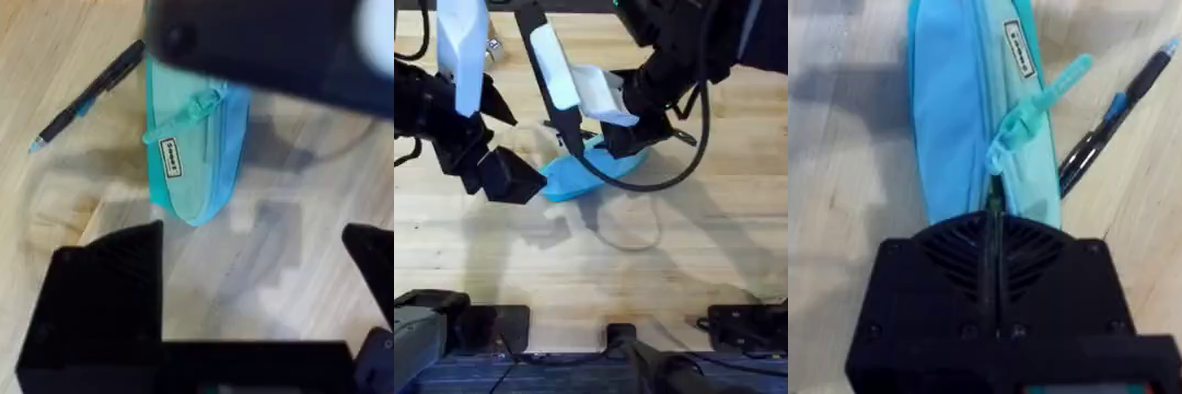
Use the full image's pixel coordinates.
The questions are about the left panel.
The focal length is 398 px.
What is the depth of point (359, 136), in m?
0.38
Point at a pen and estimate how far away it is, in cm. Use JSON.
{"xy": [85, 98], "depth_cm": 36.5}
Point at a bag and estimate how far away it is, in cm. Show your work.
Position in the image: (194, 153)
Edge pixels: (142, 140), (242, 143)
Size in pixels = sqrt((242 - 142)^2 + (143 - 140)^2) = 100 px
Physical size ≈ 8.4 cm
Distance from the camera = focal length * physical size / size in pixels = 398 * 8.4 / 100 = 33.4 cm
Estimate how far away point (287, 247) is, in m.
0.38
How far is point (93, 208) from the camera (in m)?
0.37
